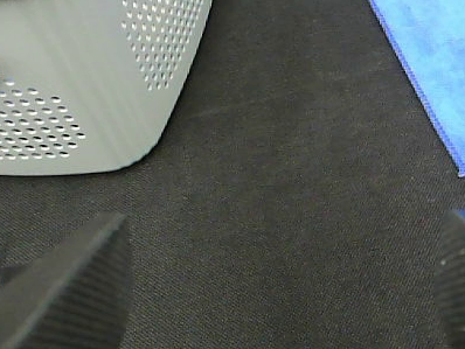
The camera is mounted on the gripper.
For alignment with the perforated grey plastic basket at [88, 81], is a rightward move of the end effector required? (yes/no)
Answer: No
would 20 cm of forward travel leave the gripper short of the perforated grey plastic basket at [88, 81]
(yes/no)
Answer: Yes
